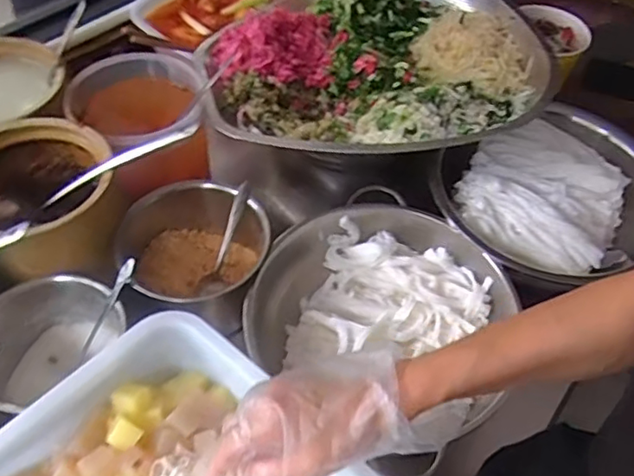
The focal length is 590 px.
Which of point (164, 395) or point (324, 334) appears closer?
point (164, 395)

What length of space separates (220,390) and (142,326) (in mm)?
95

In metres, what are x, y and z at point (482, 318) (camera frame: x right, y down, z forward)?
(0.185, 0.090, 0.651)

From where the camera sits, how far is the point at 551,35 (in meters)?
0.915

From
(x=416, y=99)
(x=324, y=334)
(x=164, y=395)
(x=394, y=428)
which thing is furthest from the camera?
(x=416, y=99)

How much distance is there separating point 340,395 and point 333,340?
22.2 centimetres

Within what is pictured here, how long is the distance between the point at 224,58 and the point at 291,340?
37.4cm

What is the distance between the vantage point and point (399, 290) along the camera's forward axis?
2.226 ft

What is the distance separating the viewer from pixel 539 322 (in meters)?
0.407

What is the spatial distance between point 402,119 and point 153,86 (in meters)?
0.336

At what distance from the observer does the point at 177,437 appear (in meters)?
0.538

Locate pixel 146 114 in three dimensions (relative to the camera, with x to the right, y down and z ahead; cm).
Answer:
(-22.4, -16.3, 79.3)

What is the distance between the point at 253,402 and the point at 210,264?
33.8 centimetres

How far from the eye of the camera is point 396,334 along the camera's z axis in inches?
24.85

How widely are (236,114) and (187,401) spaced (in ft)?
1.083

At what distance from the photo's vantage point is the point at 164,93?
2.581 ft

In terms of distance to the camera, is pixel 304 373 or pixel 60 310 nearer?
pixel 304 373

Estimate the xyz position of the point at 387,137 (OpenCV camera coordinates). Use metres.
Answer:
(0.081, -0.116, 0.674)

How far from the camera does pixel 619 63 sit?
1038 mm

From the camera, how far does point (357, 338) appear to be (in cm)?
62.3

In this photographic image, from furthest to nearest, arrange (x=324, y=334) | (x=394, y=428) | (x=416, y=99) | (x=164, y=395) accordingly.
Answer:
(x=416, y=99), (x=324, y=334), (x=164, y=395), (x=394, y=428)

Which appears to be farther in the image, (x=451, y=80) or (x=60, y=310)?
(x=451, y=80)

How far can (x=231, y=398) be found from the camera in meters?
0.570
